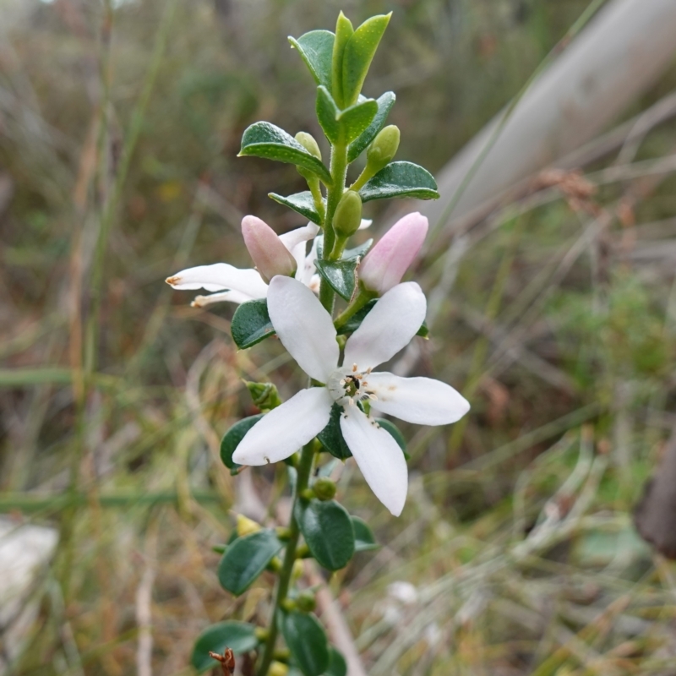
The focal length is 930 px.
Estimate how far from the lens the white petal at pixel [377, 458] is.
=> about 11.9 centimetres
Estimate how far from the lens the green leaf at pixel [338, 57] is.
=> about 11.8 centimetres
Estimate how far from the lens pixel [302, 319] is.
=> about 11.9 centimetres
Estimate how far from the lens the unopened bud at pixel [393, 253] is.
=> about 12.1 centimetres
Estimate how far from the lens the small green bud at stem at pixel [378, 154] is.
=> about 12.4 centimetres
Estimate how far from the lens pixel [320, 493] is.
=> about 13.0 centimetres
